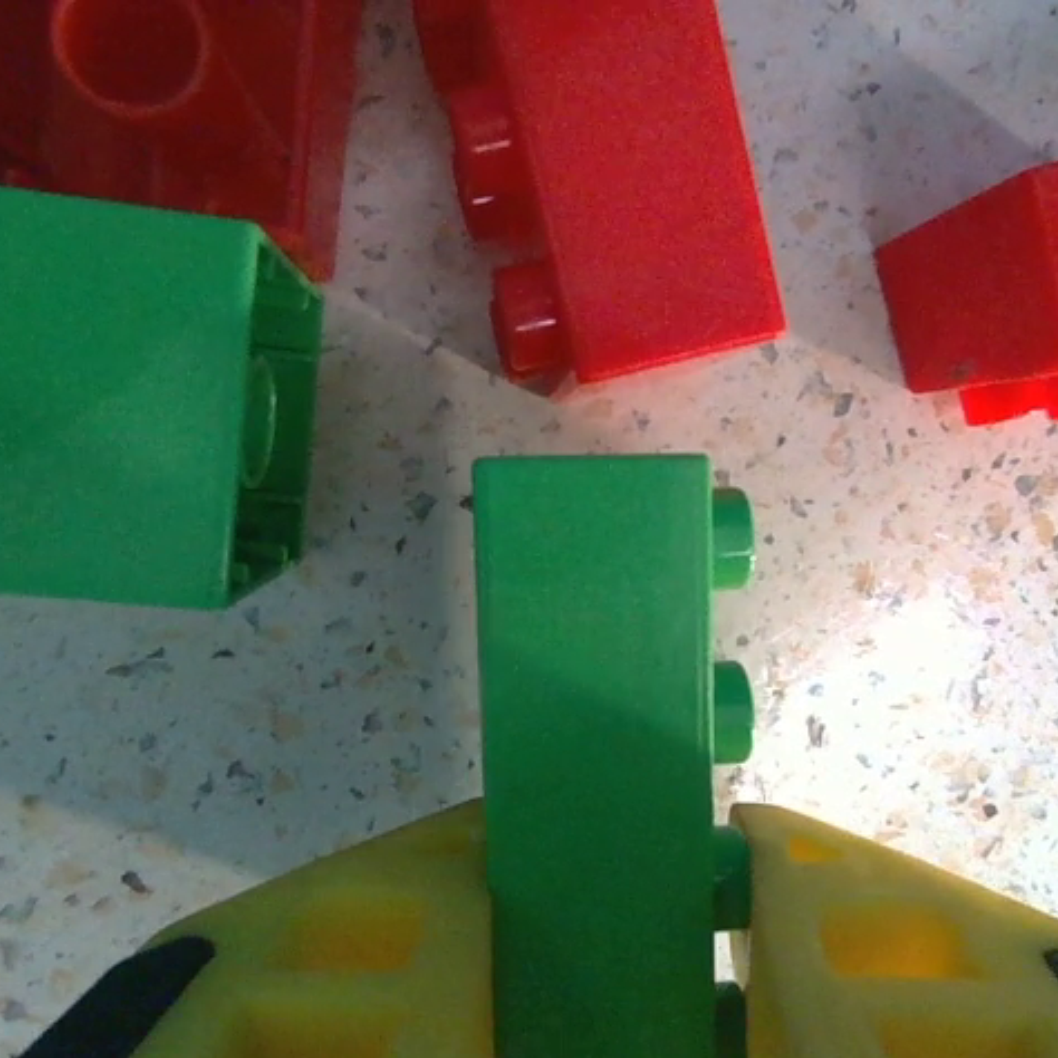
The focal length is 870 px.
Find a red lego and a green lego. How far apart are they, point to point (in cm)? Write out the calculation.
Red lego: at (1045, 291), depth ~ 8.1 cm
Green lego: at (108, 362), depth ~ 6.8 cm
Difference across the image ~ 8.1 cm
Depth difference = 8.1 - 6.8 = 1.3 cm
Total distance = sqrt(difference across the image**2 + depth difference**2) = sqrt(8.1**2 + 1.3**2) = 8.2 cm
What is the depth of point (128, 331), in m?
0.068
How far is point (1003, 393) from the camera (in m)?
0.099
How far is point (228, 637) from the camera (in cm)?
10.1
